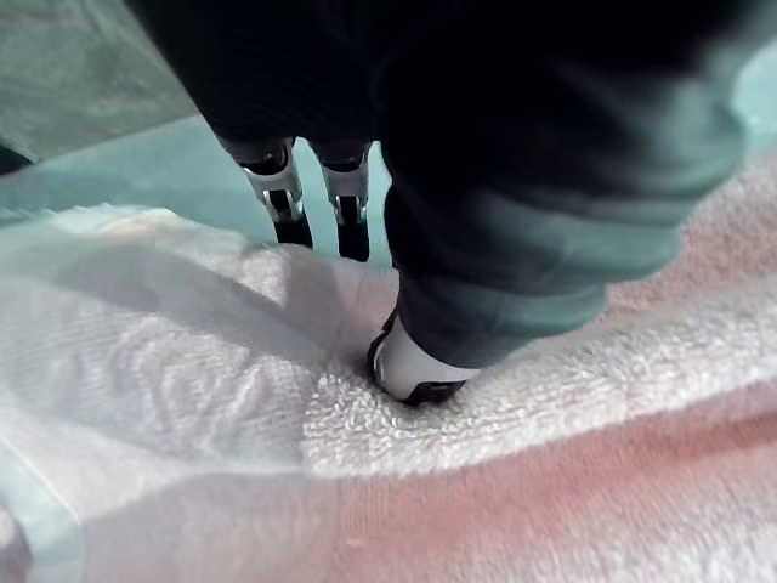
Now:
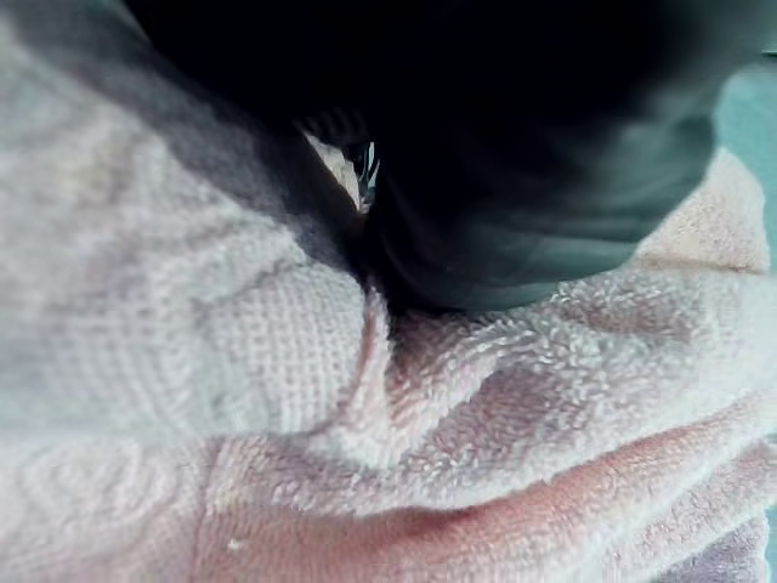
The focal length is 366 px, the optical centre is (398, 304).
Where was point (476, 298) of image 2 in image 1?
moved
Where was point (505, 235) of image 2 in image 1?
moved
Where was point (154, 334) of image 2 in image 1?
moved
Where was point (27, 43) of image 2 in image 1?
out of view
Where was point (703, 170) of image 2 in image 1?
moved
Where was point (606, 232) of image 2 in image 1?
moved
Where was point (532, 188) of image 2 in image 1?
moved
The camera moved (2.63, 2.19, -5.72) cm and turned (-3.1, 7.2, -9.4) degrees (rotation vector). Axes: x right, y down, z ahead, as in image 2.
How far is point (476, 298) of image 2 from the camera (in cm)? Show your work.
Same point in image 1: it moved, so can't triangulate
Depth ≈ 6.4 cm
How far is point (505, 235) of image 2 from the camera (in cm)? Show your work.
Same point in image 1: it moved, so can't triangulate
Depth ≈ 6.3 cm
